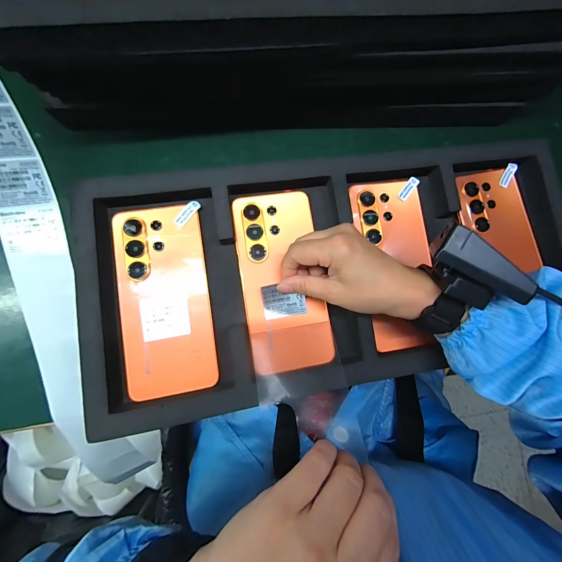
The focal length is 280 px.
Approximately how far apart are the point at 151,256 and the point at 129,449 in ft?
0.682

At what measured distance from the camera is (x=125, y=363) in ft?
0.853

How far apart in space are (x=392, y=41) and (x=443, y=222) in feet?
0.589

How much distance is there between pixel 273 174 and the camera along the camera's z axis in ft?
0.896

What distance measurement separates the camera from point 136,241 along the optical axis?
26.8cm

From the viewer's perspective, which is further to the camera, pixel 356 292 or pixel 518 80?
pixel 518 80

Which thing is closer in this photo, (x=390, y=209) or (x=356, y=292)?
(x=356, y=292)

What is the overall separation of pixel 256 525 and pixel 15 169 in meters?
0.296

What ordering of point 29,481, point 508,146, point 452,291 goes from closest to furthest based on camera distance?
point 452,291, point 508,146, point 29,481

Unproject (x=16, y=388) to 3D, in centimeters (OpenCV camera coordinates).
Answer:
(-23.4, 9.4, 27.4)

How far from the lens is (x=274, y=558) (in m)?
0.145

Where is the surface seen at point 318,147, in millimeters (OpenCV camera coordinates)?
(43, -151, 307)

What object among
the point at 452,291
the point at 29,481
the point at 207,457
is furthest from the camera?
the point at 29,481

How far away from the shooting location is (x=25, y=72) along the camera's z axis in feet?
0.677

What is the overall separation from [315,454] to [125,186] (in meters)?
0.262

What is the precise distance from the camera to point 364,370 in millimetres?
263

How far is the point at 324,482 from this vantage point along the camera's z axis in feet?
0.536

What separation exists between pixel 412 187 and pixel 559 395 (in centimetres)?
21.5

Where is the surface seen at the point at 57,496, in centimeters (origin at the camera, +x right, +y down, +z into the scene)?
(-34.7, 33.4, 48.8)

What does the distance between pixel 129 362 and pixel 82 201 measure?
0.475ft

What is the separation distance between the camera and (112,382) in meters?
0.251

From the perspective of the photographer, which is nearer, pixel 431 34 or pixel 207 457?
pixel 431 34

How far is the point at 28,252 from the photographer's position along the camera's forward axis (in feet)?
0.803
